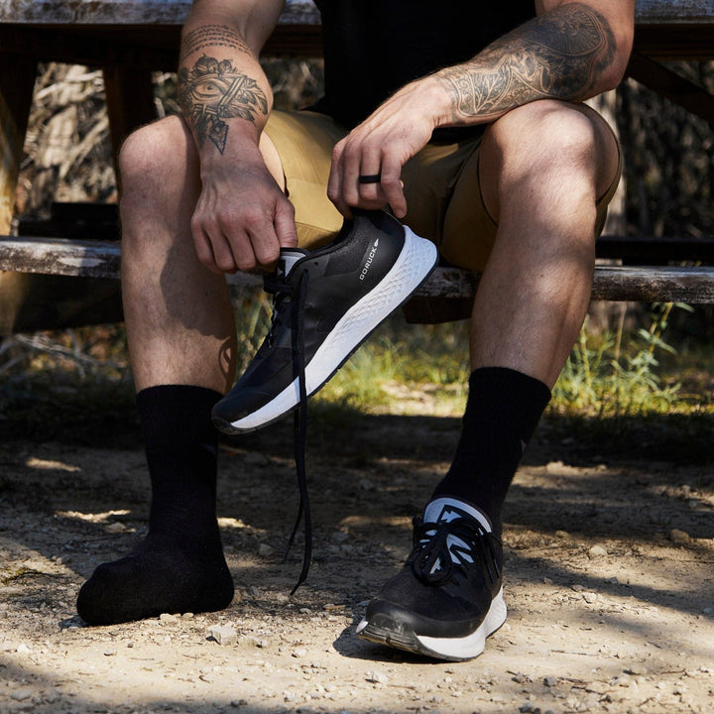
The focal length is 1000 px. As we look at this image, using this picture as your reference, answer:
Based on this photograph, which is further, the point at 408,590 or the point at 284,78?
the point at 284,78

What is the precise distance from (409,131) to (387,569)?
90 cm

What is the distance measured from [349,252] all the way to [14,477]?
5.18 feet

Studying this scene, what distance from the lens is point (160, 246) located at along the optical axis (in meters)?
1.88

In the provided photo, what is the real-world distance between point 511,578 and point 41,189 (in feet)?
12.3

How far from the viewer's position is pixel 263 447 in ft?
11.4

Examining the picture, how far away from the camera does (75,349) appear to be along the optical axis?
4551mm

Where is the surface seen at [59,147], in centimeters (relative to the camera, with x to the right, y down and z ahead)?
(-151, -106, 507)

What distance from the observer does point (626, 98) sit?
6324 mm

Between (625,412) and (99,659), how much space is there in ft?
8.50

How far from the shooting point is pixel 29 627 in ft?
5.61

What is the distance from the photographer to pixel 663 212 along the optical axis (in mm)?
6332

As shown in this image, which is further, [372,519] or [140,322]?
[372,519]

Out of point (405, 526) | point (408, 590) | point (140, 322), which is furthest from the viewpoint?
point (405, 526)

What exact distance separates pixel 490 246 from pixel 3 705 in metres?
1.22

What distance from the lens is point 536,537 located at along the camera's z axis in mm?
2346

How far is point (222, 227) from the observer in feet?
5.70

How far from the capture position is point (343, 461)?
327cm

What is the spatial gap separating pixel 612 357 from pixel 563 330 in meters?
3.37

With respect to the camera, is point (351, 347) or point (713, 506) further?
point (713, 506)

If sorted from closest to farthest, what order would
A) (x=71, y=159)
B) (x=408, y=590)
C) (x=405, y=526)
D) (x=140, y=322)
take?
(x=408, y=590) → (x=140, y=322) → (x=405, y=526) → (x=71, y=159)

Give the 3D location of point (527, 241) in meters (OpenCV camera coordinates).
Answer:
(0.29, -0.20, 1.71)

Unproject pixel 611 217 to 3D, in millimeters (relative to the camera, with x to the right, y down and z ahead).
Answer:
(1394, -763, 5477)
